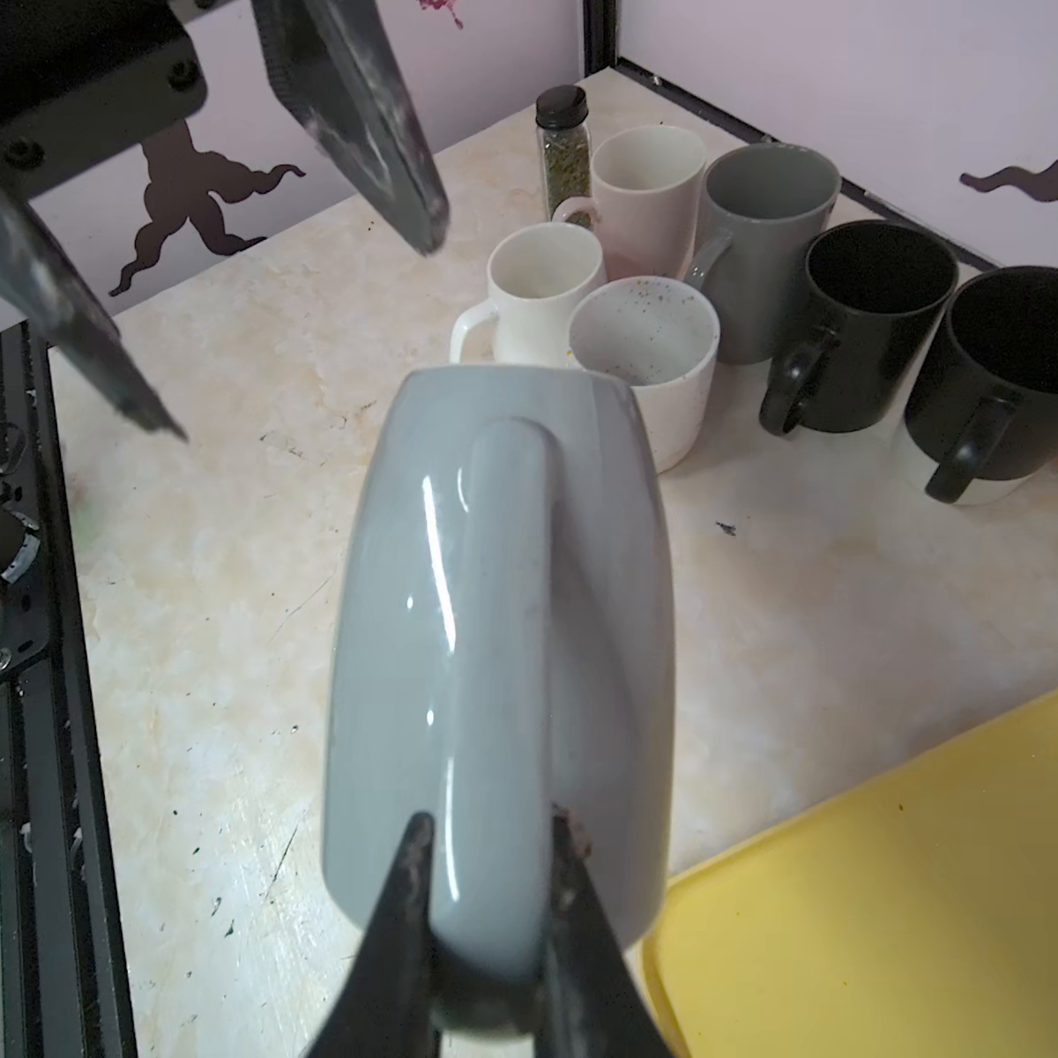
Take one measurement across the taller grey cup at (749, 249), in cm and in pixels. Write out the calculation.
Physical span: about 6.5 cm
Opposite edges: (696, 231), (797, 267)
Span in pixels = sqrt((797 - 696)^2 + (267 - 231)^2) = 107 px
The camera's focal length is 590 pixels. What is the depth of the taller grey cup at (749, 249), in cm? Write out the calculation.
Distance = focal length * physical span / span in pixels = 590 * 6.5 / 107 = 35.8 cm
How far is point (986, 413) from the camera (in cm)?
28.9
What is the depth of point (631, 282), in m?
0.37
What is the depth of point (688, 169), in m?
0.44
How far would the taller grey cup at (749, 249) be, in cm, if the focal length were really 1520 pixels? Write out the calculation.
Distance = focal length * physical span / span in pixels = 1520 * 6.5 / 107 = 92.3 cm
